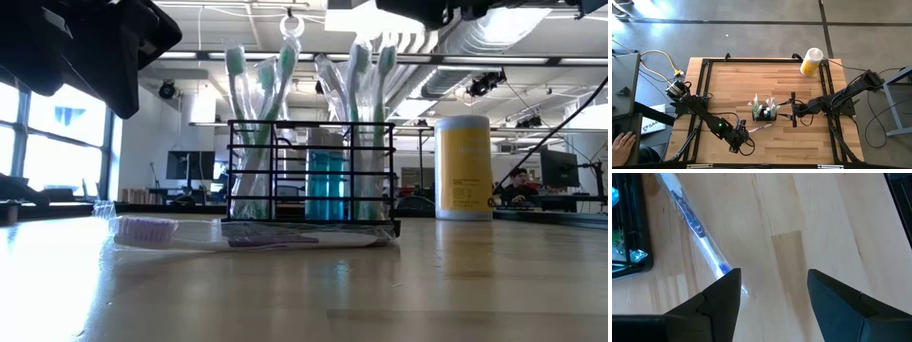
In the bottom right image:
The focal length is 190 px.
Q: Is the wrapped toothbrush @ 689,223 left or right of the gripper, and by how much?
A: Left 0.082 metres.
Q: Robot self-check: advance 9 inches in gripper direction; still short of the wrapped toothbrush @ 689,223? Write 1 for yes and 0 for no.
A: 0
